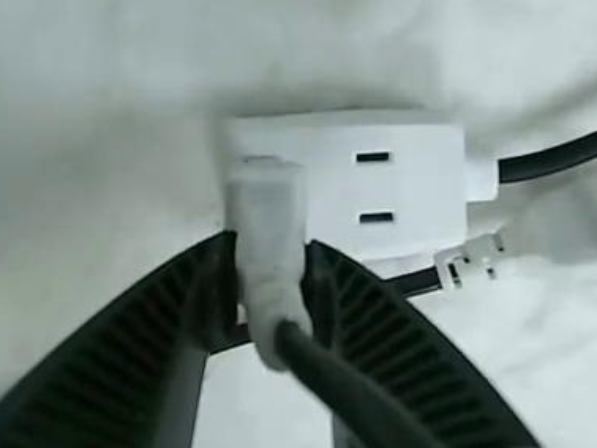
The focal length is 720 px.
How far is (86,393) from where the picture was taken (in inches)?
3.68

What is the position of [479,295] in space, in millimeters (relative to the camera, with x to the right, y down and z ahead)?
(41, 16, 166)

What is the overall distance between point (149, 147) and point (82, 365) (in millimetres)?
64

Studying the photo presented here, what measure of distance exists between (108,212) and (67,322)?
0.099 ft

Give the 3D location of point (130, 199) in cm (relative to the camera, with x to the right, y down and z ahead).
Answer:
(-3.7, -0.5, 15.6)

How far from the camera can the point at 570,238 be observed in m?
0.16

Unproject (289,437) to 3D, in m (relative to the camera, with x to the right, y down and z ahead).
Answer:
(-0.002, 0.053, 0.183)

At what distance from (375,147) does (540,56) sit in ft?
0.12

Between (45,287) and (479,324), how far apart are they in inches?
3.94

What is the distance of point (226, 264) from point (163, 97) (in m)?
0.04

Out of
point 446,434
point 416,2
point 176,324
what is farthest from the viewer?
point 416,2

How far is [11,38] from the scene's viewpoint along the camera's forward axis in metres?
0.14

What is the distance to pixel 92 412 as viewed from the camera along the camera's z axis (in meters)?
0.09

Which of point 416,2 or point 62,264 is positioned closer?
point 416,2

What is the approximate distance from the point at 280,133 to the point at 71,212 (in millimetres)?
51

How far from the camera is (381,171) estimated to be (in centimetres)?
14.8

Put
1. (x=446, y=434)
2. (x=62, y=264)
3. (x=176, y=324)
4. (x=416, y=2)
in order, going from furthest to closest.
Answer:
1. (x=62, y=264)
2. (x=416, y=2)
3. (x=176, y=324)
4. (x=446, y=434)

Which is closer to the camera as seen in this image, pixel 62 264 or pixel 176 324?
pixel 176 324

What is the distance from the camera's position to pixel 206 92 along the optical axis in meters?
0.15

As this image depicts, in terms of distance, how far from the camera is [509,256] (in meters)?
0.16

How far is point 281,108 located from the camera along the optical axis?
149 millimetres

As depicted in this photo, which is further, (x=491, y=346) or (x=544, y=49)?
(x=491, y=346)

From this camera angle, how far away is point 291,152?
145 millimetres
